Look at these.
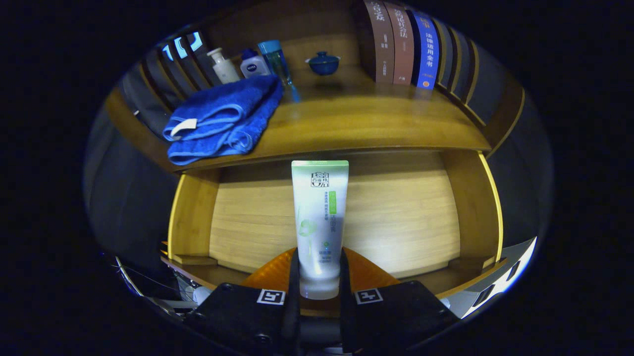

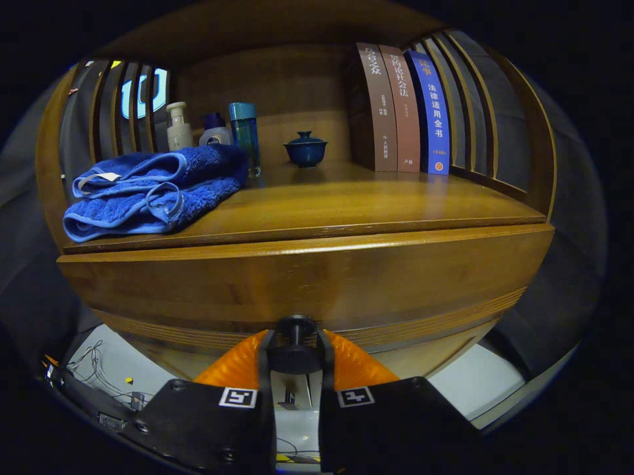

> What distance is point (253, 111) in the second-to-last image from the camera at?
19 centimetres.
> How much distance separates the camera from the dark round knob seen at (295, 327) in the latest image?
11 centimetres.
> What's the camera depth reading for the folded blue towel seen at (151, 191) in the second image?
11 centimetres.
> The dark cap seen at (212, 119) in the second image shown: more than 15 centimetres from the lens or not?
Yes.
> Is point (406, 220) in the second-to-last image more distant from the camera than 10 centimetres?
Yes.
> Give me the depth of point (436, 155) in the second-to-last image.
27 centimetres.
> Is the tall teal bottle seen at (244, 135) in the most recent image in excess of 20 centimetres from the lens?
Yes.
